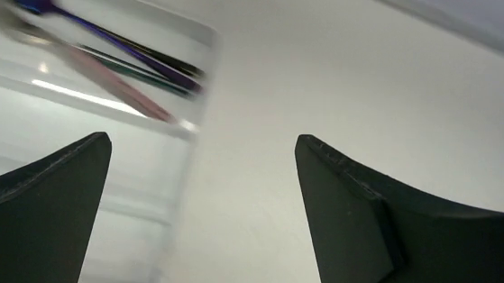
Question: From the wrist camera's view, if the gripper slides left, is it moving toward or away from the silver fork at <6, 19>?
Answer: toward

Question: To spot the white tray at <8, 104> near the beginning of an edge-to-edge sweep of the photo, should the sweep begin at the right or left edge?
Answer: left

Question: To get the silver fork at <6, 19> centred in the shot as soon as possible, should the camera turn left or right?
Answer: left

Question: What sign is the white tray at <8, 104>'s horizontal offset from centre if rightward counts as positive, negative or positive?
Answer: negative

